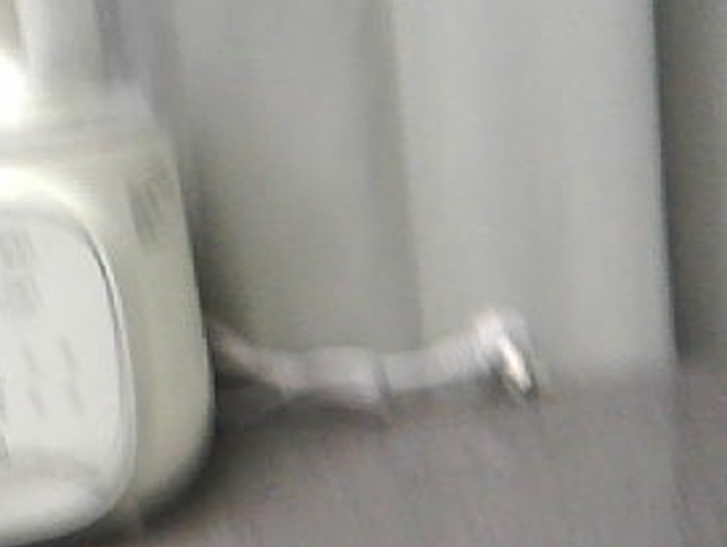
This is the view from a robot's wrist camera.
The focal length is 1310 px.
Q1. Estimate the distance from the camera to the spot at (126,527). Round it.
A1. Around 55 cm

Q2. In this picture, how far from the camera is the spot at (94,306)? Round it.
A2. Around 51 cm

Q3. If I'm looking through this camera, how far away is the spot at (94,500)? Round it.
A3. Around 52 cm

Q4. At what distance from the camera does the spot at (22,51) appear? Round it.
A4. Around 53 cm

